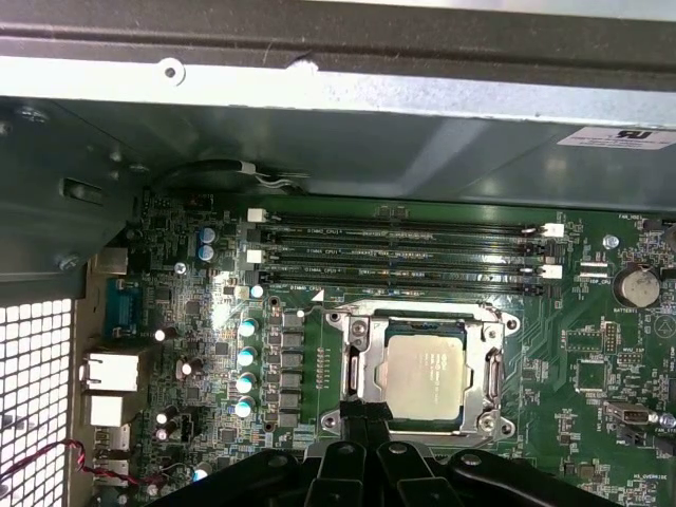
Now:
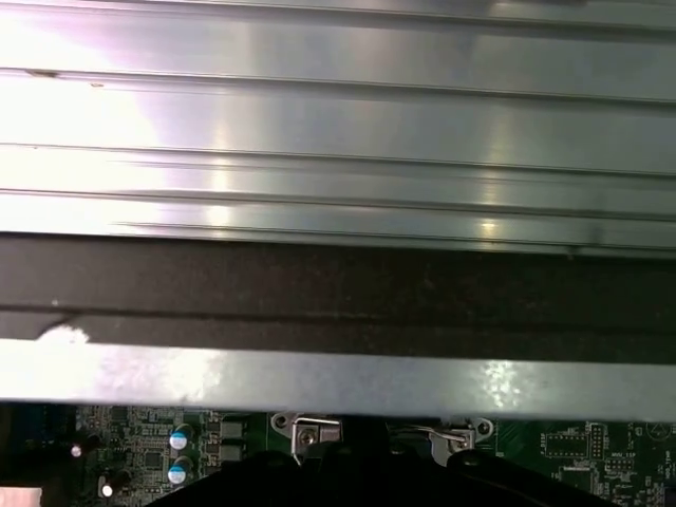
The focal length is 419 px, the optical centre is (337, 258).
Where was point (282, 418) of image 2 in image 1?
[335, 315]
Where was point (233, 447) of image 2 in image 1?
[295, 335]
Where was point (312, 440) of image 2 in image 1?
[363, 329]
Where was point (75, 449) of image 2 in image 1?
[158, 333]
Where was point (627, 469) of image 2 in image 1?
[637, 362]
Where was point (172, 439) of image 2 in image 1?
[240, 329]
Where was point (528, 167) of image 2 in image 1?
hidden
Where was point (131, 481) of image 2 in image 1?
[203, 366]
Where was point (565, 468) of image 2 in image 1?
[582, 360]
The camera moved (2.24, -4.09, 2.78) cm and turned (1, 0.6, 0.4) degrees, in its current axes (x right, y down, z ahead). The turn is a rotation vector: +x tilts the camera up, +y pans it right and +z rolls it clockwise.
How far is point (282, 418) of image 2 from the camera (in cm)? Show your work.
Same point in image 1: (335, 315)
Lens distortion: small
Corrected for the turn = (335, 315) rotated by (-1, -0.6, -0.4) degrees = (331, 323)
Parallax in y = 323 - 418 = -95 px
Pixels from centre = 323 - 258 = 65 px
Depth = (focal length * move down - pixels from centre * move ahead) / parallax = (419 * (-4.09) - 65 * 2.78) / (-95) = (-1713.71 - 180.7) / (-95) = -1894.41 / (-95) = 19.9 cm
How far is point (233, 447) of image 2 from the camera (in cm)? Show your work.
Same point in image 1: (295, 335)
Lens distortion: small
Corrected for the turn = (295, 335) rotated by (-1, -0.6, -0.4) degrees = (291, 343)
Parallax in y = 343 - 447 = -104 px
Pixels from centre = 343 - 258 = 85 px
Depth = (focal length * move down - pixels from centre * move ahead) / parallax = (419 * (-4.09) - 85 * 2.78) / (-104) = (-1713.71 - 236.3) / (-104) = -1950.01 / (-104) = 18.8 cm
